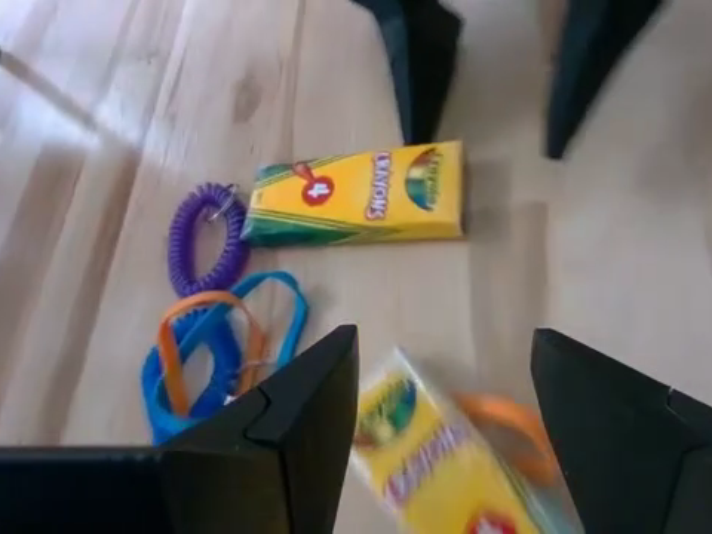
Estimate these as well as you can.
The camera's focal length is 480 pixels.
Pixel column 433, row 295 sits 18 centimetres from the camera.
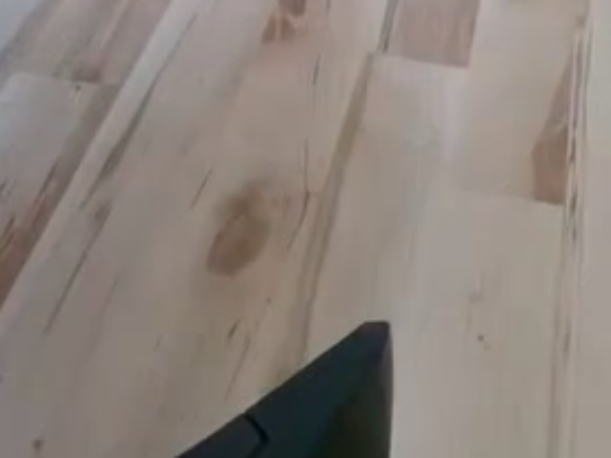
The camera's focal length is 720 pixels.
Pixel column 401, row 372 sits 22 centimetres from the camera.
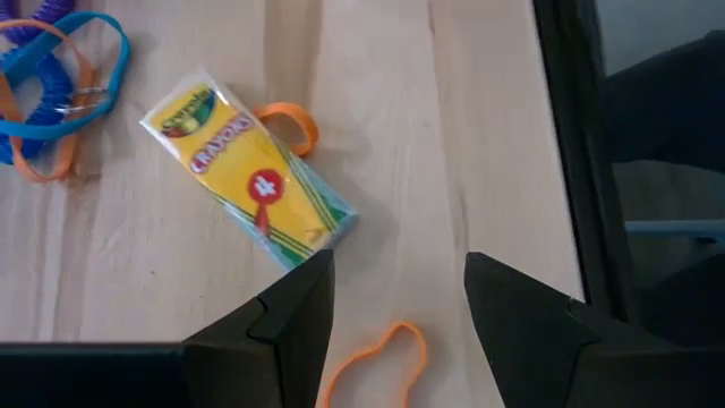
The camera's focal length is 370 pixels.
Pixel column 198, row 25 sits 18 centimetres from the camera.
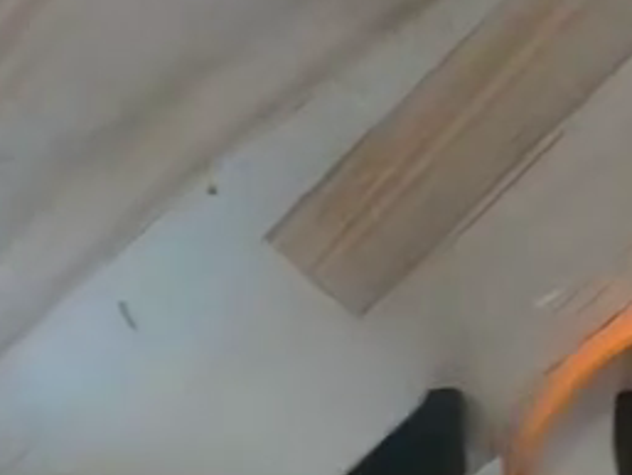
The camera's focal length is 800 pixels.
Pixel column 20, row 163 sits 8 centimetres from the camera.
